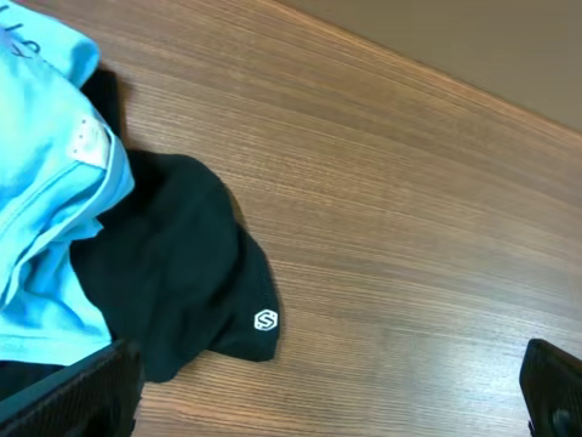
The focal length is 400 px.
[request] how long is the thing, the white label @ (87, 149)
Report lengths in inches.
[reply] 1.0 in.
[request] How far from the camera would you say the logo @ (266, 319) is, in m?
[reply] 0.314 m.
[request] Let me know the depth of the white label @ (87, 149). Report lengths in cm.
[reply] 23.0 cm.
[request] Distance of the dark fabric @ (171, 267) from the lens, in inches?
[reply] 11.1 in.
